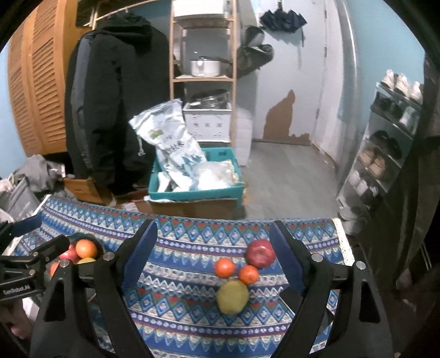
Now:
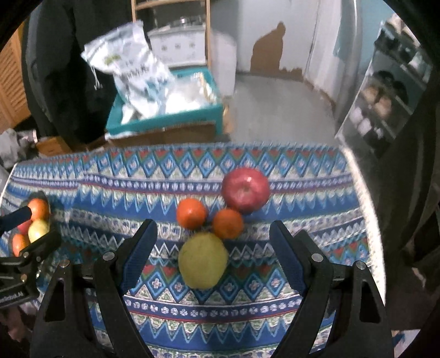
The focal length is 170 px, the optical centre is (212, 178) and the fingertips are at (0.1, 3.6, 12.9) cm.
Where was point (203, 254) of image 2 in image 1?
[235, 292]
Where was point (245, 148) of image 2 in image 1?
[261, 224]
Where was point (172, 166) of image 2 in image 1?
[210, 235]
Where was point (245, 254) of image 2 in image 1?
[258, 294]
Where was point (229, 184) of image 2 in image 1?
[250, 250]
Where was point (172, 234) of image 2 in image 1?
[209, 280]
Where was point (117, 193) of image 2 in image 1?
[167, 250]
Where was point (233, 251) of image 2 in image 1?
[250, 292]
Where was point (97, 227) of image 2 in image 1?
[151, 272]
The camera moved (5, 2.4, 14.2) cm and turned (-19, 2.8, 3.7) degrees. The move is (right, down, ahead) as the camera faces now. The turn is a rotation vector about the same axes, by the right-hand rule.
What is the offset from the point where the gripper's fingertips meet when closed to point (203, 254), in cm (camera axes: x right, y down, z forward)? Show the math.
Match in image 1: (235, 292)
Lens distortion: too large to triangulate
Depth by eye ≈ 18.5 cm
Right of the camera ≈ -1.1 cm
Down from the camera ≈ 9.0 cm
From the fingertips = (right, down, depth) - fingertips = (-1.1, 9.0, 18.5) - (0.1, 3.6, 12.9) = (-1.2, 5.4, 5.6) cm
Between the fingers? no
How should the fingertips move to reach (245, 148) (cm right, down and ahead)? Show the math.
Match in image 1: (261, 224)
Lens distortion: too large to triangulate
Depth by eye ≈ 31.2 cm
Right of the camera ≈ 6.2 cm
Down from the camera ≈ -5.6 cm
From the fingertips = (right, down, depth) - fingertips = (6.2, -5.6, 31.2) - (0.1, 3.6, 12.9) = (6.1, -9.2, 18.3) cm
Between the fingers? no
